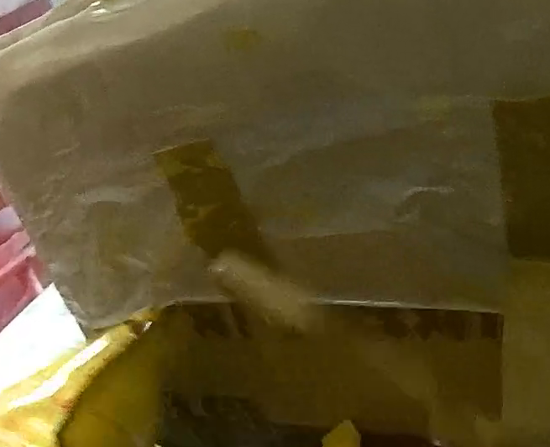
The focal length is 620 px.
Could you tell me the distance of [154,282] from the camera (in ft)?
0.857

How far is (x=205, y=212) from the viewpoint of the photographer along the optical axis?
0.745 feet

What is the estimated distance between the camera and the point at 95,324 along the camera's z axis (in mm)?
301

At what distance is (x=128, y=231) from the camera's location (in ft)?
0.826

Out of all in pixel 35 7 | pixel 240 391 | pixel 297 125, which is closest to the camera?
pixel 297 125

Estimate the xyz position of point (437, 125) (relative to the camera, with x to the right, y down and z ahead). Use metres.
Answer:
(0.044, -0.029, 0.172)

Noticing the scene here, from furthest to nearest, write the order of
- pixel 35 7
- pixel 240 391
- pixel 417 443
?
1. pixel 35 7
2. pixel 240 391
3. pixel 417 443

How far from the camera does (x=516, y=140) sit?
0.163 meters

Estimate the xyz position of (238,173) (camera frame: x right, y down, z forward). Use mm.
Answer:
(-13, -17, 212)

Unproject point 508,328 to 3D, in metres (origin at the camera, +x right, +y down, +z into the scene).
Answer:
(0.065, 0.028, 0.165)

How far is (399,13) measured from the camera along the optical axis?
0.159 m

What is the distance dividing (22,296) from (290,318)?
3.024ft

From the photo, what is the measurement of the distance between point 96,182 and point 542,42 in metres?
0.172

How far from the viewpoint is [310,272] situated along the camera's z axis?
22.0cm

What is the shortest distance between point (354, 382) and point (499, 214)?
0.323ft

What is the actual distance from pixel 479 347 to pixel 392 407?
0.175ft

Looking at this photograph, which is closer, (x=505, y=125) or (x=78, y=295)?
(x=505, y=125)

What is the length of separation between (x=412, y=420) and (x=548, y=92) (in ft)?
0.473

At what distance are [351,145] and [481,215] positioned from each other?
0.144 feet

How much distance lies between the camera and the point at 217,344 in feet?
0.871

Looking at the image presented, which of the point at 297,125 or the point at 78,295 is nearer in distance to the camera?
the point at 297,125

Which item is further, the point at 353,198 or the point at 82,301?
the point at 82,301

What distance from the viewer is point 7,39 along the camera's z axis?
0.237 metres
